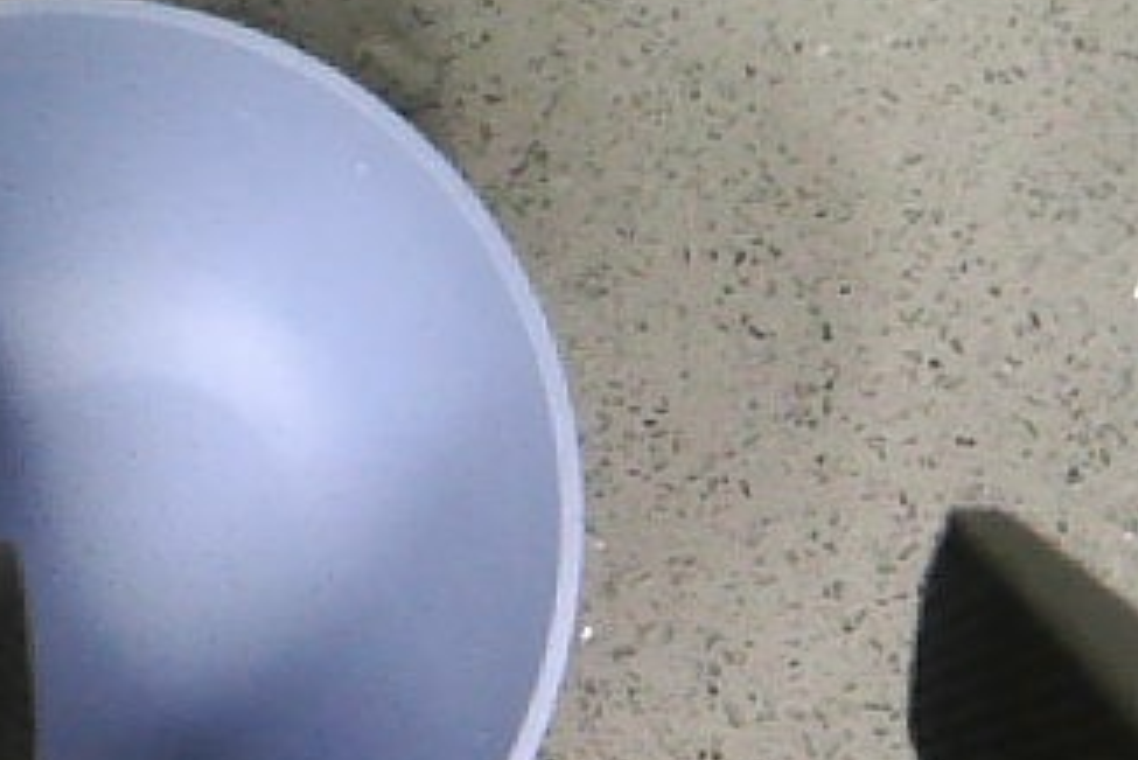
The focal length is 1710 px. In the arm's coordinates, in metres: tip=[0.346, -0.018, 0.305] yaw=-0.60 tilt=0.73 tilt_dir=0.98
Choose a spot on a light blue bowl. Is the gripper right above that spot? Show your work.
Light blue bowl: pixel (78, 278)
Where the gripper would land: (502, 746)
Gap right in the image ~ -0.067 m
Gap up in the image ~ 0.077 m
Image right, in the arm's axes = (cos(yaw), sin(yaw)) = (cos(-0.60), sin(-0.60)) = (0.825, -0.565)
Image up, in the arm's axes = (-sin(yaw), cos(yaw)) = (0.565, 0.825)
Move = gap right * image right + gap up * image up = -0.067 * (0.825, -0.565) + 0.077 * (0.565, 0.825) = (-0.012, 0.101) m
New position = tip + move = (0.346, -0.018) + (-0.012, 0.101) = (0.334, 0.083) m
Distance to move = sqrt((-0.012)**2 + 0.101**2) = 0.102 m
Lined up (within 0.02 m)? 0.102 >= 0.02, so no
